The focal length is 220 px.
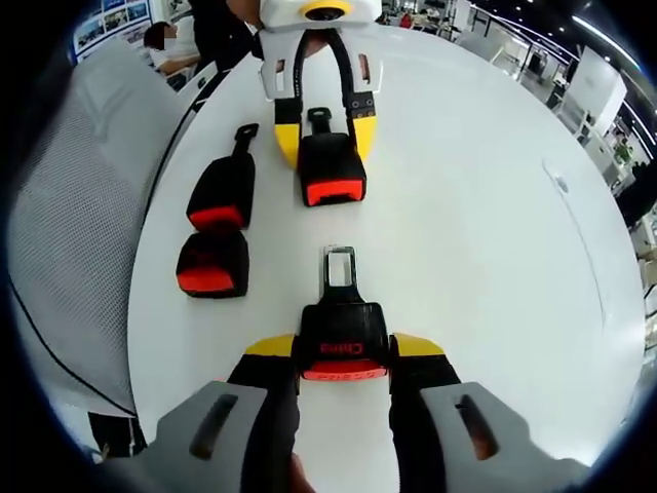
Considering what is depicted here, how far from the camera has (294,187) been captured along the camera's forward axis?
0.598 ft

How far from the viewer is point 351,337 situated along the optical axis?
109 millimetres

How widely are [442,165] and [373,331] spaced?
18.4 cm

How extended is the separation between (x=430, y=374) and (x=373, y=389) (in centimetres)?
6.2

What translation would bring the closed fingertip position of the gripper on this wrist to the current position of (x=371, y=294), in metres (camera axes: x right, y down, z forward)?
(0.020, -0.029, 0.016)

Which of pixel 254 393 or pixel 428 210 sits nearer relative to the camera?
pixel 254 393

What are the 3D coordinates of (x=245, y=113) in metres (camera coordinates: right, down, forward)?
(-0.127, -0.188, 0.249)

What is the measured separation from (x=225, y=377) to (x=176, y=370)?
4.5 centimetres

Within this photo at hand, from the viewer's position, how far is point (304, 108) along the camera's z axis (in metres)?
0.243

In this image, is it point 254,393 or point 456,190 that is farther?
point 456,190

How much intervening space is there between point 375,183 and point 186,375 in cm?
22.0

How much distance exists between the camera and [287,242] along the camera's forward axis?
0.518 feet

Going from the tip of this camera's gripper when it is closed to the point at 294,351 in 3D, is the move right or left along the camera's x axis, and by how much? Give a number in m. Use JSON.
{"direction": "left", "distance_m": 0.023}

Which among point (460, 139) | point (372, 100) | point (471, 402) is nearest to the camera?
point (471, 402)

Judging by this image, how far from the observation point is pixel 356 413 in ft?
0.343

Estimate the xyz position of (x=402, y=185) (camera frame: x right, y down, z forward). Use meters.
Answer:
(0.061, -0.054, 0.185)

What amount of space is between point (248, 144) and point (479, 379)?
0.998 ft

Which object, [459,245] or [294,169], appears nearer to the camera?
[459,245]

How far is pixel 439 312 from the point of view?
0.135 m

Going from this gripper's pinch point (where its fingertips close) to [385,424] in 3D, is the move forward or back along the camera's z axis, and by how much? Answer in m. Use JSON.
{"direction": "back", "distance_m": 0.025}

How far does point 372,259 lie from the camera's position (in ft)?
0.502

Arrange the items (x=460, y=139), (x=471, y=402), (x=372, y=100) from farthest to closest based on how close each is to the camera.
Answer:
(x=460, y=139) → (x=372, y=100) → (x=471, y=402)

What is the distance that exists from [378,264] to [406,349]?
0.237 ft

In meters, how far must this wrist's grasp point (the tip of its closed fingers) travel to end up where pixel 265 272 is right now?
0.072

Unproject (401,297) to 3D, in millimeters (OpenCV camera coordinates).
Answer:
(45, 35, 140)

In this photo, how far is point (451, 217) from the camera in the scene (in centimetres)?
17.1

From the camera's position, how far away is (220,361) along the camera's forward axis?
11.7 centimetres
